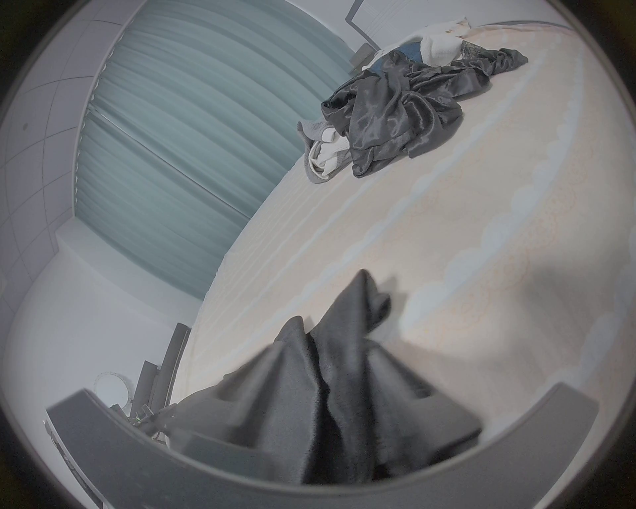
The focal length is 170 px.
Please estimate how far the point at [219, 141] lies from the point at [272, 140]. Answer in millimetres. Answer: About 450 mm.
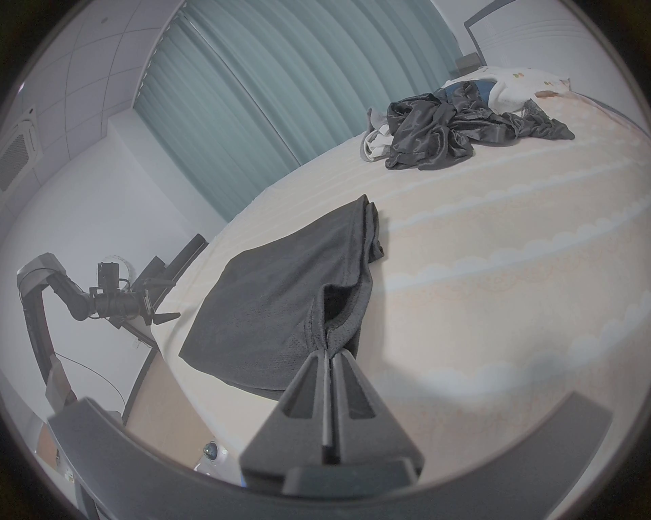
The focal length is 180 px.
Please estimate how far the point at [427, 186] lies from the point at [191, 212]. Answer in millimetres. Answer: About 2829 mm.
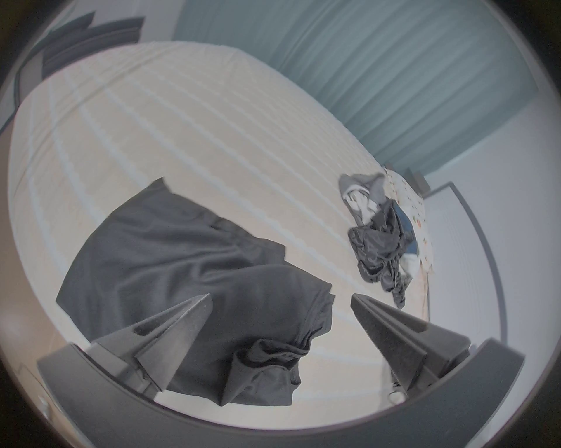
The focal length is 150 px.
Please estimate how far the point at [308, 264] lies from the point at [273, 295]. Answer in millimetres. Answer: About 96 mm.
